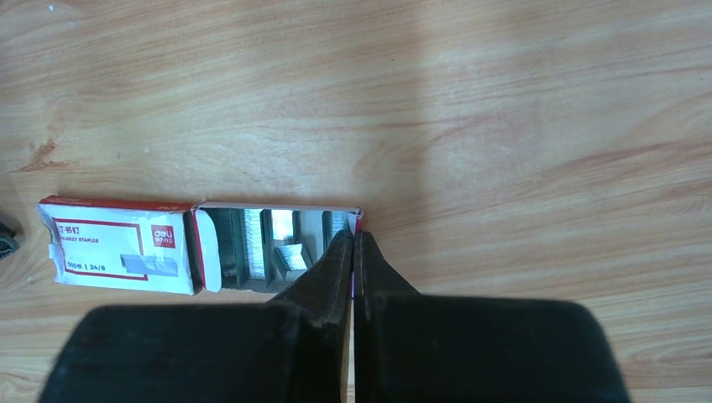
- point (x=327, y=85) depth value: 13 cm
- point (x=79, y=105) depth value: 15 cm
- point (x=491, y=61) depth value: 13 cm
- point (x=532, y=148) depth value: 13 cm
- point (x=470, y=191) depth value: 14 cm
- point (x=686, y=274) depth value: 14 cm
